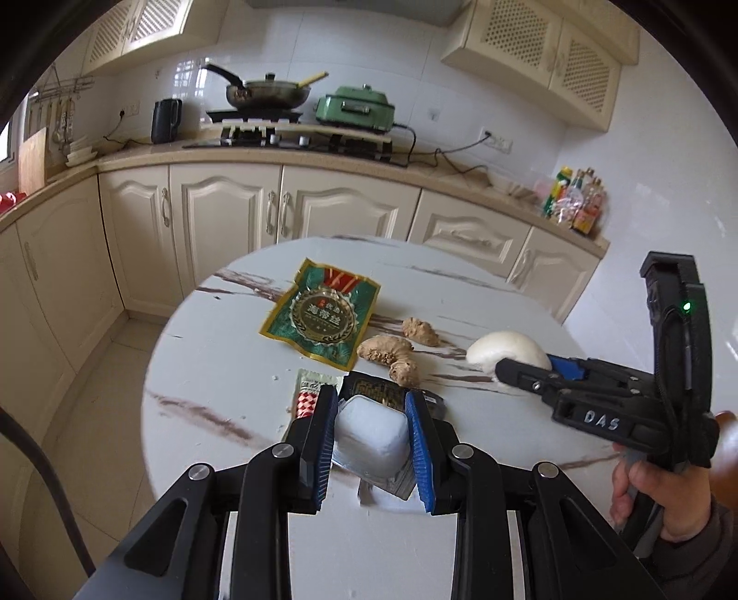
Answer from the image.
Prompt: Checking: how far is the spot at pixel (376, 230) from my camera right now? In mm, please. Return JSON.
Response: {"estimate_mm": 883}

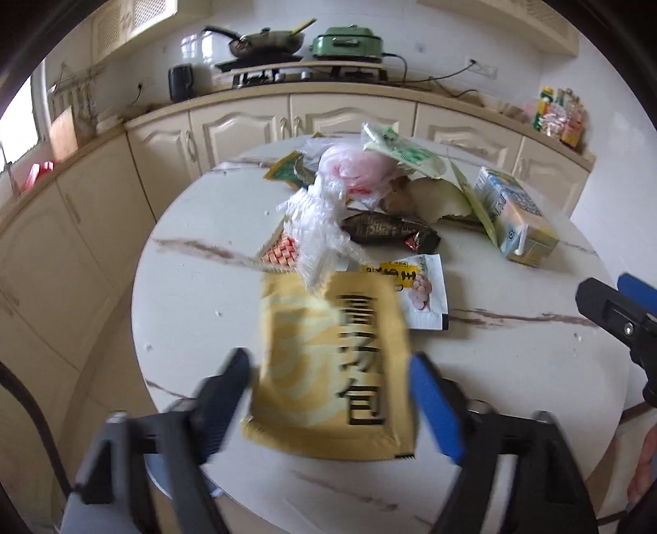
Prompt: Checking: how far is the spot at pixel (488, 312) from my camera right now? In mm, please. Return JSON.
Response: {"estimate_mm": 182}

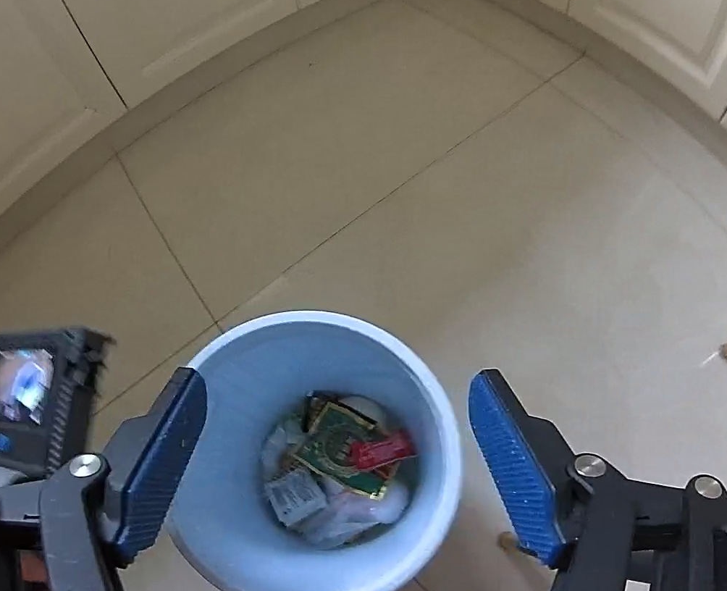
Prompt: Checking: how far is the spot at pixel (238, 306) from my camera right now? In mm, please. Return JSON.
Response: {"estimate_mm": 633}

